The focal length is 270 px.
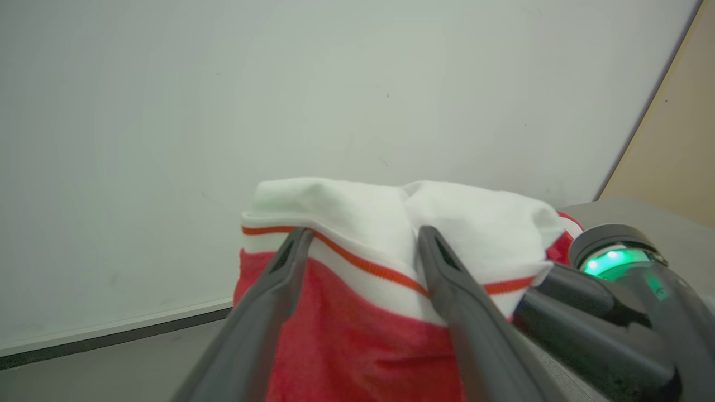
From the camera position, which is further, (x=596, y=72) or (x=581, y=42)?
(x=596, y=72)

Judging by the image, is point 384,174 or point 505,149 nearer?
point 384,174

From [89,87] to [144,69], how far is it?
0.089m

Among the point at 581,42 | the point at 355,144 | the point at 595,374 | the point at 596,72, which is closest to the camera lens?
the point at 595,374

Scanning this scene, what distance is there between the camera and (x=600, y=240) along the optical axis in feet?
0.516

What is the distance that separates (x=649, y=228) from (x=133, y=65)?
3.849ft

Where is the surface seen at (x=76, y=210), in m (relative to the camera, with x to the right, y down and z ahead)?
(-0.522, -0.005, 0.484)

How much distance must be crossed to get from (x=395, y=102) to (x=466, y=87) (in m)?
0.228

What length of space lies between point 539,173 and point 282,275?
131.9cm

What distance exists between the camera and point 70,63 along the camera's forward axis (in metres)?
0.392

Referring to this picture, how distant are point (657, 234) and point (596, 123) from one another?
2.410ft

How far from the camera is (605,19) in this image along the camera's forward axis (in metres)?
0.863

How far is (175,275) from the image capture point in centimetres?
63.3

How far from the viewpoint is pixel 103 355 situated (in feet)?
2.011

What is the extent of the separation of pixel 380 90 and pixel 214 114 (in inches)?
14.36

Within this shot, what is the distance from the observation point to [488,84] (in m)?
0.780

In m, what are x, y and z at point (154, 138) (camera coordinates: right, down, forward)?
(-0.374, -0.136, 0.491)

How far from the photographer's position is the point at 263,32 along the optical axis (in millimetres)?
490

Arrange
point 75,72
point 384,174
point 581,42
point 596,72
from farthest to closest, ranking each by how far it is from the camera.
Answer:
point 596,72, point 581,42, point 384,174, point 75,72

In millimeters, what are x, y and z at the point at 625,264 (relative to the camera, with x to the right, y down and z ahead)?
(143, 28, 141)

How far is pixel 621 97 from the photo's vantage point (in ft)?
3.760

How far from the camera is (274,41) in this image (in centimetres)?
50.5

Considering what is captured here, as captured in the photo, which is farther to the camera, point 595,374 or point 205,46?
point 205,46
